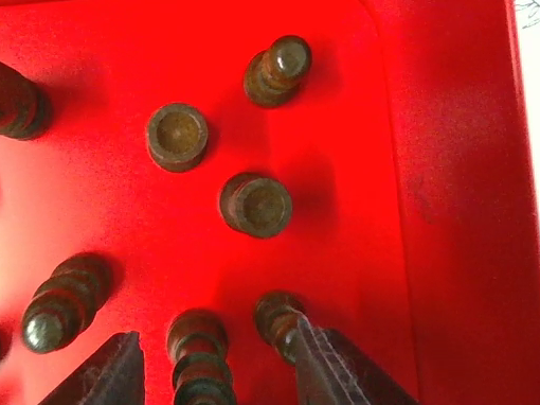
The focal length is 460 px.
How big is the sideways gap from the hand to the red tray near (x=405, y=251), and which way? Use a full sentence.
The side offset from the fingertips to the red tray near (x=405, y=251) works out to 0.052 metres right.

